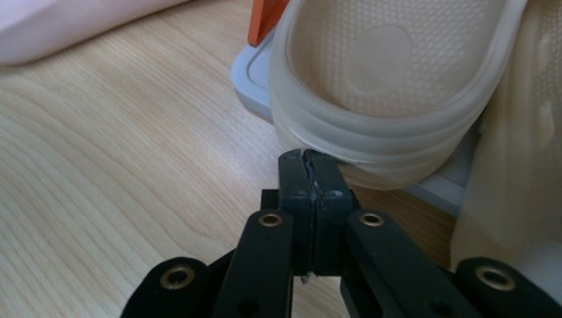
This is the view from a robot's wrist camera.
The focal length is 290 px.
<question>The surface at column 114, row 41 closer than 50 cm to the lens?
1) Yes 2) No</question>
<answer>1) Yes</answer>
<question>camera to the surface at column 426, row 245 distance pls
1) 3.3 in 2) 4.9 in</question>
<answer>2) 4.9 in</answer>
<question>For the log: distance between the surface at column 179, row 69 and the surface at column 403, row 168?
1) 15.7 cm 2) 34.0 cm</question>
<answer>1) 15.7 cm</answer>
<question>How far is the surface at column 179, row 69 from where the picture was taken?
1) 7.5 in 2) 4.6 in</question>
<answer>1) 7.5 in</answer>
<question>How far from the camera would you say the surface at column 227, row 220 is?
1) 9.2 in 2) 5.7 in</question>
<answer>2) 5.7 in</answer>
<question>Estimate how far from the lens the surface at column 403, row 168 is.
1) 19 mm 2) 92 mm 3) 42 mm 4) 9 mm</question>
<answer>2) 92 mm</answer>
